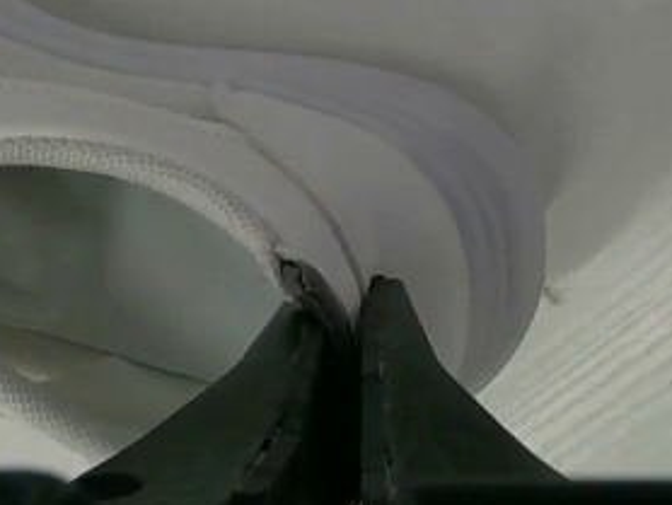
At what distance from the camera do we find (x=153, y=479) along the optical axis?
0.08 meters

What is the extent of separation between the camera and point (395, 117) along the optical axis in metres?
0.20

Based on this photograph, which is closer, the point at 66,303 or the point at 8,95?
the point at 8,95

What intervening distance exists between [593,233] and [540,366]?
3.9 centimetres

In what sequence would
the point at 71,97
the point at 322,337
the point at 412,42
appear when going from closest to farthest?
the point at 322,337 < the point at 71,97 < the point at 412,42

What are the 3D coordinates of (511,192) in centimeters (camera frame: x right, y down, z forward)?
(3.8, -1.3, 20.4)

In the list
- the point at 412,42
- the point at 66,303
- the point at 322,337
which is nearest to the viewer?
the point at 322,337

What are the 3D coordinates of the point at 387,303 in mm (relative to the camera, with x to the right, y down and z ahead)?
(7, 7, 128)

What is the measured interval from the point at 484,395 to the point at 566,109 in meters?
0.08

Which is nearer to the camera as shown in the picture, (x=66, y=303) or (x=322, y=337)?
(x=322, y=337)

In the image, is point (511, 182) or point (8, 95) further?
point (511, 182)

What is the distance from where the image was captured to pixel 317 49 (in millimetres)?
229

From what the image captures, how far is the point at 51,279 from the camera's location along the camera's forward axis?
19.4 cm

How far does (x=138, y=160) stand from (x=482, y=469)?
96 mm

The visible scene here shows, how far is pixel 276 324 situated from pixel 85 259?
88 mm

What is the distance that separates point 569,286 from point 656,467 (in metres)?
0.05

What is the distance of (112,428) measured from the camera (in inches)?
7.33

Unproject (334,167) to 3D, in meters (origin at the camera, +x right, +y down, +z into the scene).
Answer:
(0.000, -0.015, 0.168)

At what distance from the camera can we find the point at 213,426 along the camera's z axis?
0.295 feet

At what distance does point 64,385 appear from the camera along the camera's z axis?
0.617 ft

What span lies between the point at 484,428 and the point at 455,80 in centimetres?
14.3

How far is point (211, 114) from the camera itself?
17.1 centimetres

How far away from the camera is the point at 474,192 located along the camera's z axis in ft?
0.64
